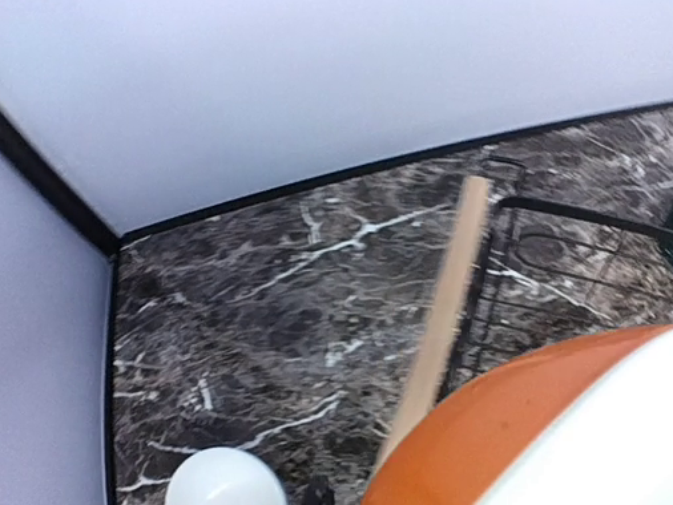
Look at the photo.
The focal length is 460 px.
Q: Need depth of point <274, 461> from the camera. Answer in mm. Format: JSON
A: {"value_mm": 431}
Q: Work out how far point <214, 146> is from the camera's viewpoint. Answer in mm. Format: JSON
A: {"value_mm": 558}
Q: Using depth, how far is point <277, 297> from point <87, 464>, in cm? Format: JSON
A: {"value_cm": 32.9}
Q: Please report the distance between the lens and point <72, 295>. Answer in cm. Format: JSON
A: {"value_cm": 55.0}
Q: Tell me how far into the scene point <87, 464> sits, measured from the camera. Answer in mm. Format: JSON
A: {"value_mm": 471}
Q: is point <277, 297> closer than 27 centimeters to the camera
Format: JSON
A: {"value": false}
